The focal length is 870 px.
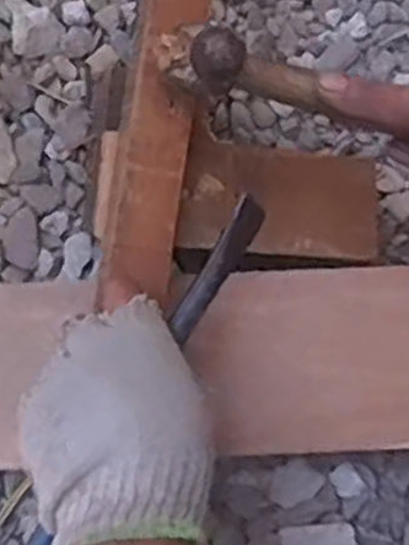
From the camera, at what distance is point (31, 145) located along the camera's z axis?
60.5cm

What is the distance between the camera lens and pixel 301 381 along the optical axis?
0.561 meters

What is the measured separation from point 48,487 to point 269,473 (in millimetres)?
209

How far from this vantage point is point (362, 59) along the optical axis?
0.660 meters

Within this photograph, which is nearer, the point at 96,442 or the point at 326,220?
the point at 96,442

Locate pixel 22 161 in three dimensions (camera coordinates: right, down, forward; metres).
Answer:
(-0.128, -0.078, 0.603)

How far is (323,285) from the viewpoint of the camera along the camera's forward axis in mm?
559

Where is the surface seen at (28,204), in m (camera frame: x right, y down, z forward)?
(-0.122, -0.047, 0.598)

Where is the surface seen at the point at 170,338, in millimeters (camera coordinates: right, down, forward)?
(-18, 34, 464)

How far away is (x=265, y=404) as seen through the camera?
22.08 inches

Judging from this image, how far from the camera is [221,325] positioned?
1.828ft

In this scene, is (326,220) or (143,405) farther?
(326,220)

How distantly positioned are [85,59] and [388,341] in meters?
0.293

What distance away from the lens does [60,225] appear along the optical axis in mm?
602

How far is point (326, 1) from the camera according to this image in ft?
2.169

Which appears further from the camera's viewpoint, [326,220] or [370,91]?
[326,220]

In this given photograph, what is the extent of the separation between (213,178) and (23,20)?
0.203 metres

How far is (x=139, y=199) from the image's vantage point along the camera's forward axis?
1.616 feet

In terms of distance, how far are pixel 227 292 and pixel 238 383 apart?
0.057 m

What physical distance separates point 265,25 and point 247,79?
0.866ft

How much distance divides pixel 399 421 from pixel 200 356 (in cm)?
13.2
